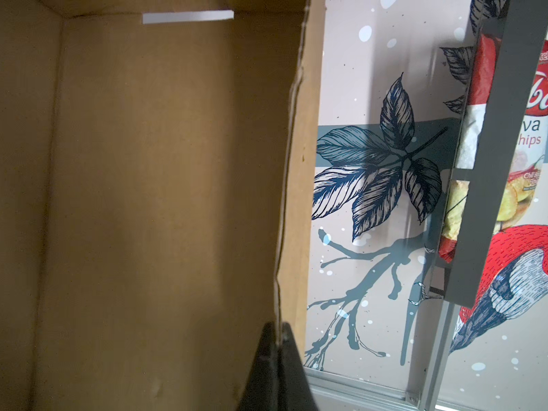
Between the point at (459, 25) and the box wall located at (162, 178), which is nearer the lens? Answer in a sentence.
In the depth comparison of the box wall located at (162, 178) and the point at (459, 25), the closer one is the box wall located at (162, 178).
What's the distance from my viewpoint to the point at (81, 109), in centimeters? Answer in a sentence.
The z-distance from the camera to the point at (81, 109) is 14.9 centimeters.
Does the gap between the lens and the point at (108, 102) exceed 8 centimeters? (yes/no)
Yes.
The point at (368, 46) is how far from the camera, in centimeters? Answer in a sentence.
The depth of the point at (368, 46) is 42.8 centimeters.
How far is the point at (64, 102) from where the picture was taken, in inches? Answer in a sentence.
The z-distance from the camera to the point at (64, 102) is 5.9 inches.
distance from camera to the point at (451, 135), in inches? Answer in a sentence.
The depth of the point at (451, 135) is 17.1 inches.
